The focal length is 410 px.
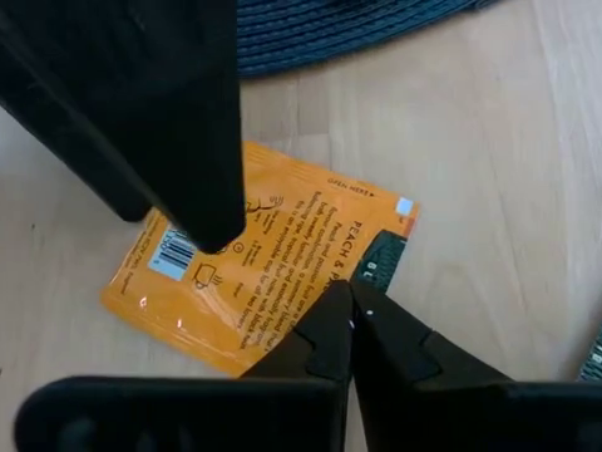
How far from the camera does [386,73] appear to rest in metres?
0.130

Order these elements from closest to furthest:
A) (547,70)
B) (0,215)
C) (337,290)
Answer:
(337,290) < (547,70) < (0,215)

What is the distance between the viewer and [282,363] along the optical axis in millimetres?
63

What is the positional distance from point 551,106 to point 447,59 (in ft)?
0.111

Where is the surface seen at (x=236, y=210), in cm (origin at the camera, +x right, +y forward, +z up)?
(-1.4, 8.9, 0.3)

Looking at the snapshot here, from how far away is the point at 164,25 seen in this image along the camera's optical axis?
2.44 inches

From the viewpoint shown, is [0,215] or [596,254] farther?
[0,215]

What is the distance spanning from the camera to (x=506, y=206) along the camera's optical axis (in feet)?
0.355

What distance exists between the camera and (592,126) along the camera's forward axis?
110 mm

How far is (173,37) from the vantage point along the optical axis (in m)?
0.063

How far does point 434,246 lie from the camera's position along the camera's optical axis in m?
0.108

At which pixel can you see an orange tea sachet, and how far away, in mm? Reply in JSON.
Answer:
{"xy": [258, 271], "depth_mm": 114}

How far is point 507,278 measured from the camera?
10.2cm

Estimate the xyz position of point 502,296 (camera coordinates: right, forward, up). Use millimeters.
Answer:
(51, 101, -18)

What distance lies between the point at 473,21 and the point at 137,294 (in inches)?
5.33

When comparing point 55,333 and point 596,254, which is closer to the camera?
point 596,254

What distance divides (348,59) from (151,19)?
8.7 cm

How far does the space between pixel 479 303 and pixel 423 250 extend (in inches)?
0.76
